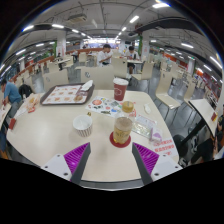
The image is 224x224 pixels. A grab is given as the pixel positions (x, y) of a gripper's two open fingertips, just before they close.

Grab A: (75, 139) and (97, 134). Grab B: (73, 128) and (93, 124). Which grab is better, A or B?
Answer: B

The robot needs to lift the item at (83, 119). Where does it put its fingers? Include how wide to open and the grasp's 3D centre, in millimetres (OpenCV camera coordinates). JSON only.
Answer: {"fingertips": [[74, 130], [93, 125]], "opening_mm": 90, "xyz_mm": [-122, 71, 358]}

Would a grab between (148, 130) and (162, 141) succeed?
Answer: Yes

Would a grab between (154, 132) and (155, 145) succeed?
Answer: No

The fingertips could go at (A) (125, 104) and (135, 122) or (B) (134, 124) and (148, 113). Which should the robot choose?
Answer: A

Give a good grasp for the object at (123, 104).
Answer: [[113, 116], [139, 111]]

